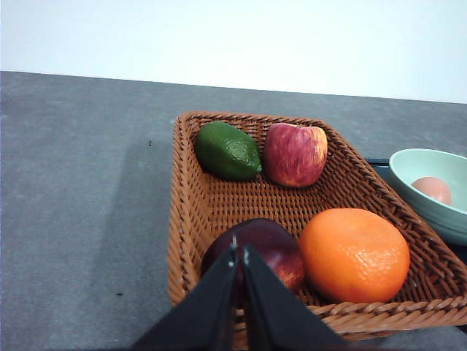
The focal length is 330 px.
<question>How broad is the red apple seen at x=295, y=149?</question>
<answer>68 millimetres</answer>
